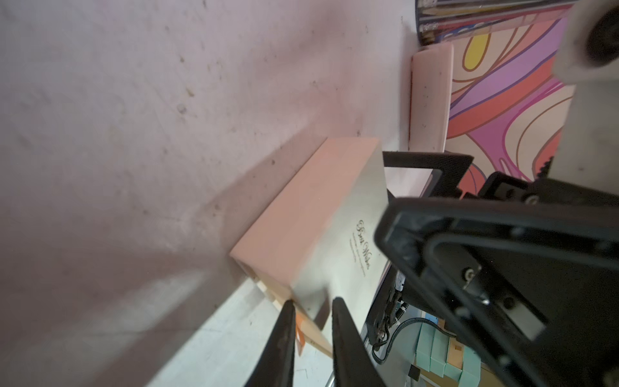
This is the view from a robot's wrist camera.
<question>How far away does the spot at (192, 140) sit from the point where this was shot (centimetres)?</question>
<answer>Around 7.6 centimetres.</answer>
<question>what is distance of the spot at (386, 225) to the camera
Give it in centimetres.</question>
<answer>Maybe 6.4 centimetres.</answer>
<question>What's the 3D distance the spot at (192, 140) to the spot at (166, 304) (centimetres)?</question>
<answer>Close to 5.7 centimetres.</answer>
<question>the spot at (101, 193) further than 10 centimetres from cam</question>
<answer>no</answer>
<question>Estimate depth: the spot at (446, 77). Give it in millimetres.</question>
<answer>205 millimetres or so.</answer>
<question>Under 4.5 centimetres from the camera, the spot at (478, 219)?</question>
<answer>no</answer>
